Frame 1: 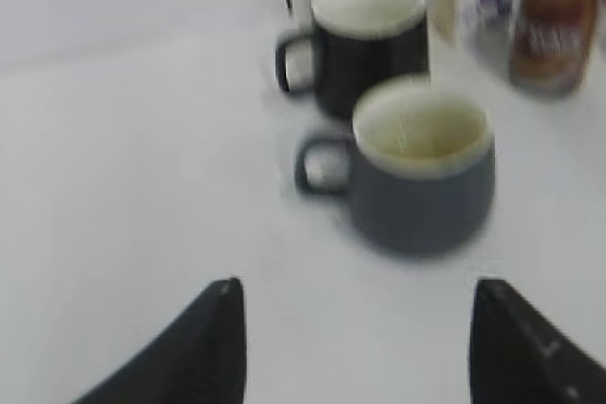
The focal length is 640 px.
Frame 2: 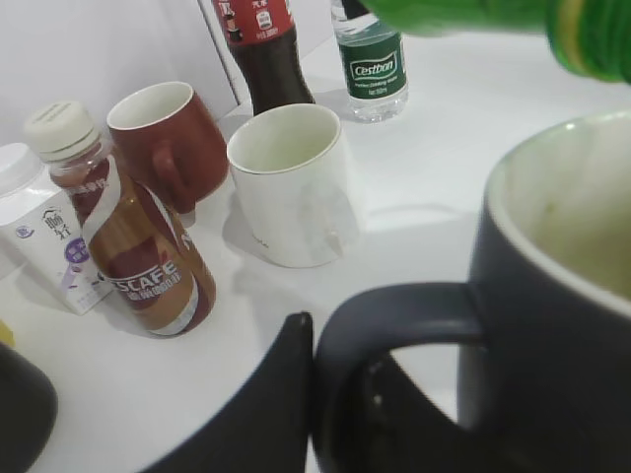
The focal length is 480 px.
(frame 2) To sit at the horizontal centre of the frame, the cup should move right.
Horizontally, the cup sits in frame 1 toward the right.
